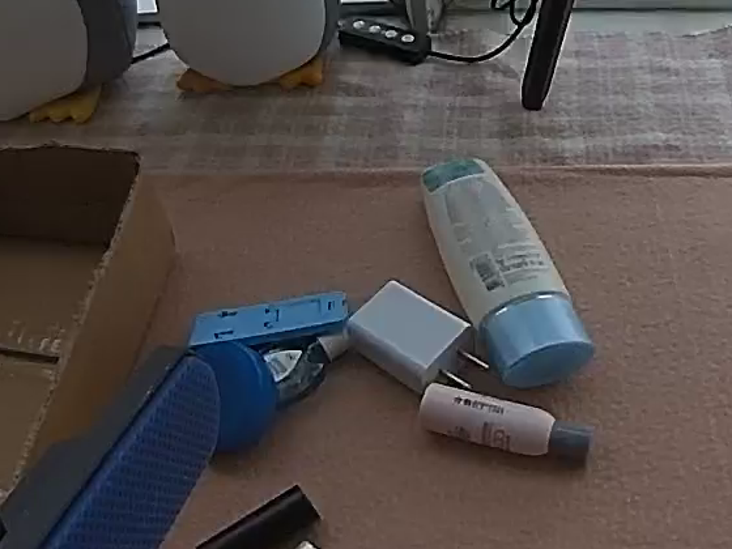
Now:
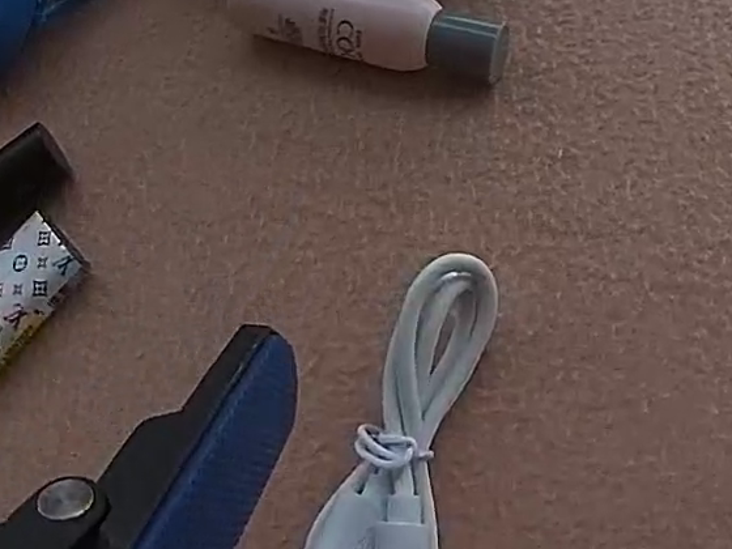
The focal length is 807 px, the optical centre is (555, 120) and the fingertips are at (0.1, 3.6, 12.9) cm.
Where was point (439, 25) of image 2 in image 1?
[556, 430]
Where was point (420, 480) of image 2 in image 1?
out of view
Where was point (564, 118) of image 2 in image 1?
[629, 478]
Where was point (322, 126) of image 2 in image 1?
[485, 488]
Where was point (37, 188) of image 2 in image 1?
[299, 525]
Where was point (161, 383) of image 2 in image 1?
out of view
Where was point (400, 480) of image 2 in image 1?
out of view
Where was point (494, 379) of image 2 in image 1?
out of view
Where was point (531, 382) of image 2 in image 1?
out of view
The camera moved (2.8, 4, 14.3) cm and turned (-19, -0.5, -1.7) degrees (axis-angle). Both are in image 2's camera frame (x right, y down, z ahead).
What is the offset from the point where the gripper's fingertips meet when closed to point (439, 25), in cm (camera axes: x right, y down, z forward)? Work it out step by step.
Same point in image 1: (556, 430)
Lens distortion: too large to triangulate
Depth by eye: about 18.4 cm
Right of the camera = (x - centre x) * depth / focal length = (439 - 555) * 18.4 / 807 = -2.6 cm
Down from the camera = (y - centre y) * depth / focal length = (25 - 120) * 18.4 / 807 = -2.2 cm
From the fingertips = (right, down, depth) - fingertips = (-2.6, -2.2, 18.4) - (0.1, 3.6, 12.9) = (-2.7, -5.8, 5.5) cm
Between the fingers? no
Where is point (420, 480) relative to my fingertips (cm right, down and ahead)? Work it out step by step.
Same point in image 1: out of view, so can't triangulate
Depth by eye: about 13.6 cm
Right of the camera: about -2.5 cm
Down from the camera: about 6.6 cm
From the fingertips = (right, down, depth) - fingertips = (-2.5, 6.6, 13.6) - (0.1, 3.6, 12.9) = (-2.6, 3.0, 0.7) cm
Between the fingers? no
